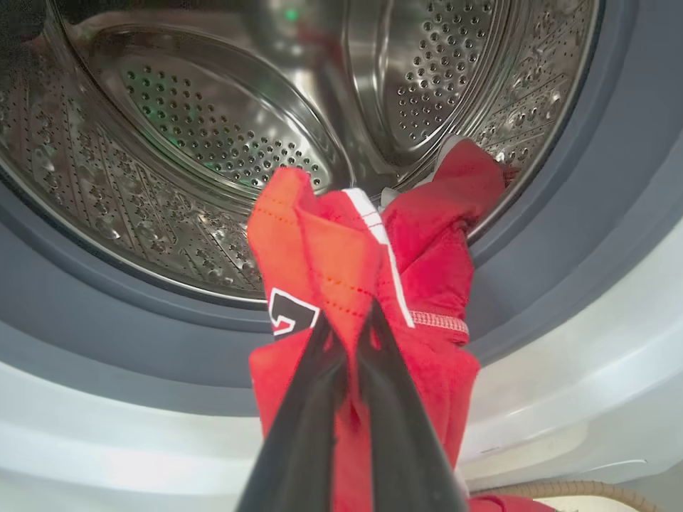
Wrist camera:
The camera sees the spot at (407,121) at a depth of 43.7 cm.
From where the picture was taken, the spot at (288,147) is about 45.0 cm away.
Measured point to point, the spot at (462,185) and the spot at (168,315) are 23.1 cm apart.
Between the spot at (239,158) and the spot at (462,185), the greater distance from the camera belongs to the spot at (239,158).
From the lens, the spot at (294,100) is about 42.6 cm away.
The distance from the camera to the spot at (168,315) comes out to 22.7 cm.
